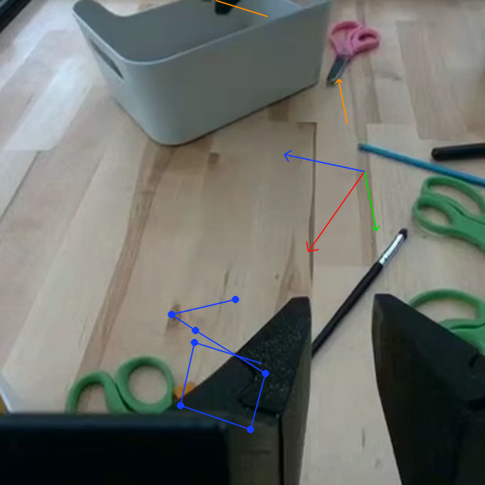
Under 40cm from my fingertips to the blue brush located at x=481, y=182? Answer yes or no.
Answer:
yes
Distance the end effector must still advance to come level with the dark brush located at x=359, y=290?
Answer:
Still 16.4cm.
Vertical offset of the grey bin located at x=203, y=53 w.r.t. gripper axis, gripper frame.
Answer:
Around 6.5cm up, I think.
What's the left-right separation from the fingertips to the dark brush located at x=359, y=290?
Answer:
Maybe 2.7cm right.
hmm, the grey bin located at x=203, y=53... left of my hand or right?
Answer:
That's left.
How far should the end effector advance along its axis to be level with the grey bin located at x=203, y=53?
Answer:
Approximately 26.2cm.
